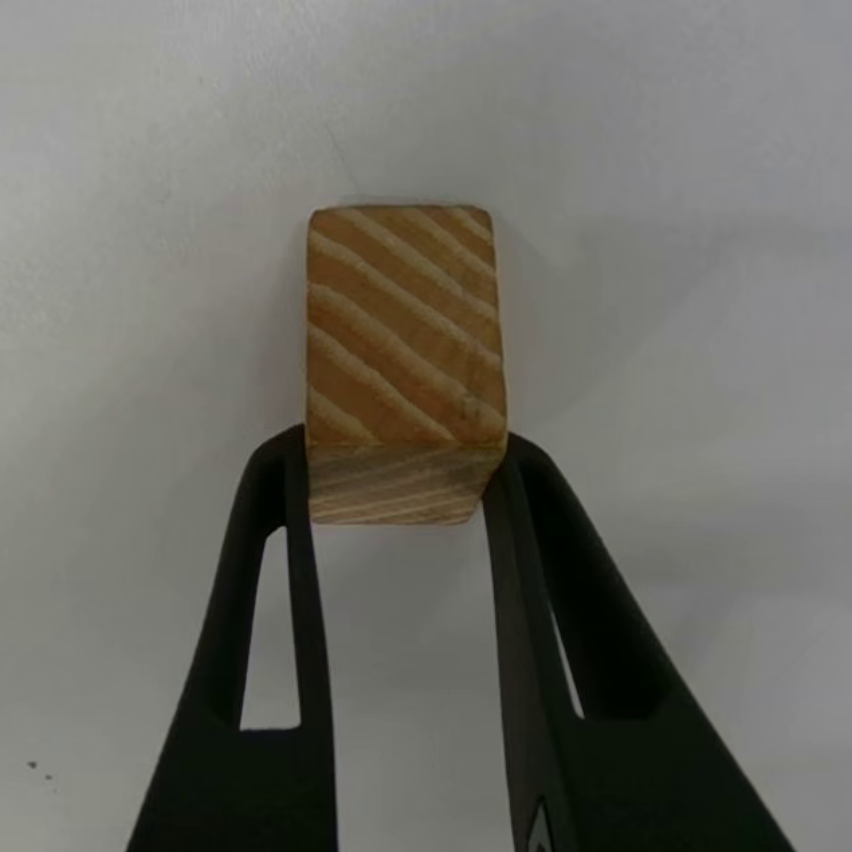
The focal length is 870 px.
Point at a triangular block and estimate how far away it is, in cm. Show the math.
Position in the image: (405, 353)
Edge pixels: (306, 365), (503, 365)
Size in the image = 503 - 306 = 197 px
Actual size: about 2.4 cm
Distance from the camera = focal length * actual size / size in the image = 870 * 2.4 / 197 = 10.6 cm
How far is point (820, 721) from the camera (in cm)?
14.5
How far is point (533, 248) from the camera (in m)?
0.120
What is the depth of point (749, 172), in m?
0.112
